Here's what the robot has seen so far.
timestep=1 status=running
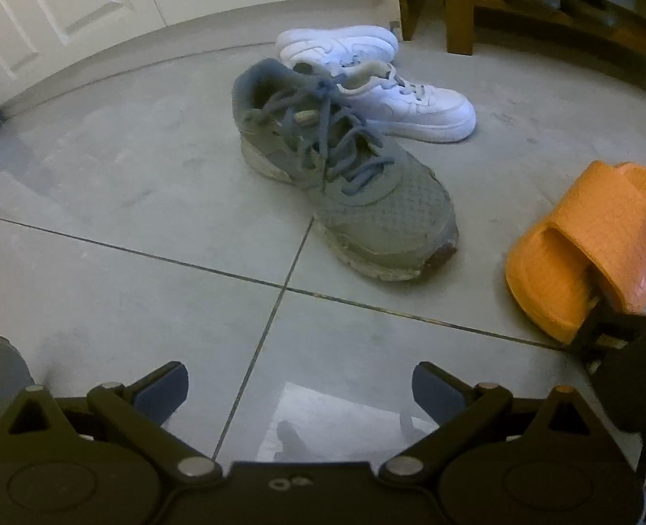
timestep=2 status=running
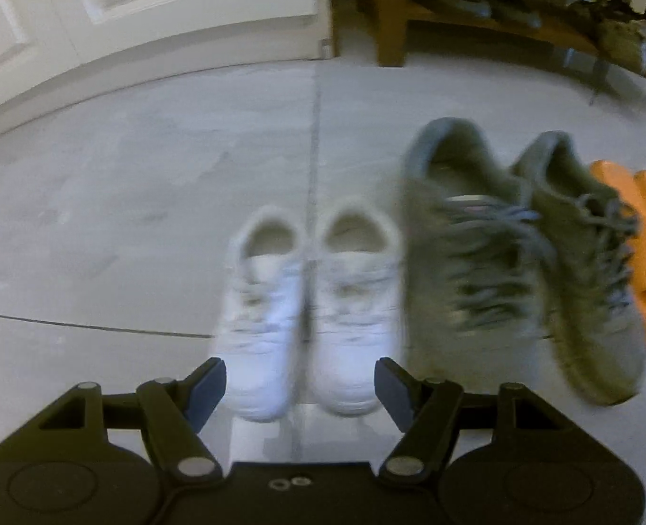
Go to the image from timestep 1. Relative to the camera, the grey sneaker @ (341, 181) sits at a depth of 235 mm.
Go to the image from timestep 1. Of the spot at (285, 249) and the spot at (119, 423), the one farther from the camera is the spot at (285, 249).
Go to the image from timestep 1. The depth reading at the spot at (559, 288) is 190 mm.
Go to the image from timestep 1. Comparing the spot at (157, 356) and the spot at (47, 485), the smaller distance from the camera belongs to the spot at (47, 485).
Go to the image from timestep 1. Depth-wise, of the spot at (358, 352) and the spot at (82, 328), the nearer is the spot at (358, 352).
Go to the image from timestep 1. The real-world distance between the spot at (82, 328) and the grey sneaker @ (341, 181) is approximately 278 mm.
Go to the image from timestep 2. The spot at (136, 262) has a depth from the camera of 293 mm.
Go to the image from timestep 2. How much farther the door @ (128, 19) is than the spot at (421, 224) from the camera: 132 mm.
